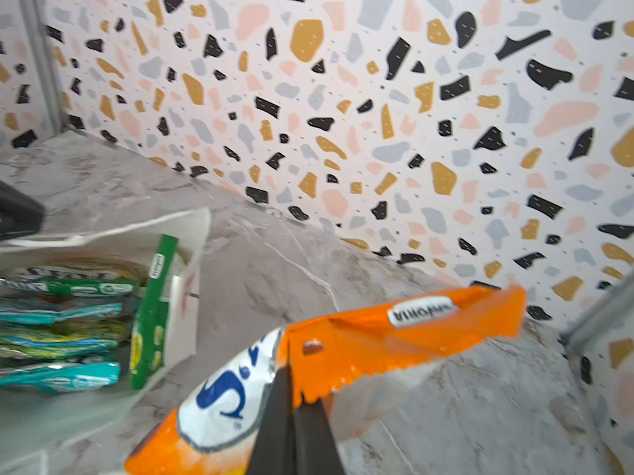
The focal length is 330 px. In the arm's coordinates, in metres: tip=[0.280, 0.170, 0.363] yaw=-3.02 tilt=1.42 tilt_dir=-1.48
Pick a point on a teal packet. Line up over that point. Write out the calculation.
Teal packet: pixel (82, 373)
Going straight down, the gripper lands at: (290, 385)
Error right in the picture ≈ -0.157 m
Error up in the picture ≈ 0.116 m
Picture right, in the arm's axes = (cos(yaw), sin(yaw)) = (cos(-3.02), sin(-3.02)) = (-0.993, -0.121)
Picture up, in the arm's axes = (-sin(yaw), cos(yaw)) = (0.121, -0.993)
Move = error right × picture right + error up × picture up = -0.157 × (-0.993, -0.121) + 0.116 × (0.121, -0.993) = (0.170, -0.096) m
Goal = tip + move = (0.280, 0.170) + (0.170, -0.096) = (0.450, 0.074) m
Length of the move = √(0.170² + (-0.096)²) = 0.195 m
Lined up to begin with (within 0.02 m)? 0.195 ≥ 0.02, so no
